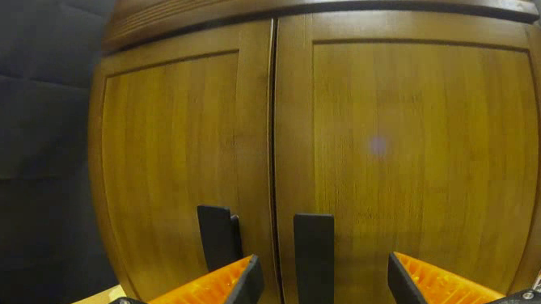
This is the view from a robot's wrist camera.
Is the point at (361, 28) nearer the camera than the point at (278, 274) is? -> yes
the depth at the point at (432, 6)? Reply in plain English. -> Estimated at 6.7 inches.
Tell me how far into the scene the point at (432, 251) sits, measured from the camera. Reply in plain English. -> 6.9 inches.
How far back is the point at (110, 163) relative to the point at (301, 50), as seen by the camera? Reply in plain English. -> It's 3.3 inches farther away.
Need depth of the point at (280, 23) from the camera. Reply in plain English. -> The depth is 8.5 inches.
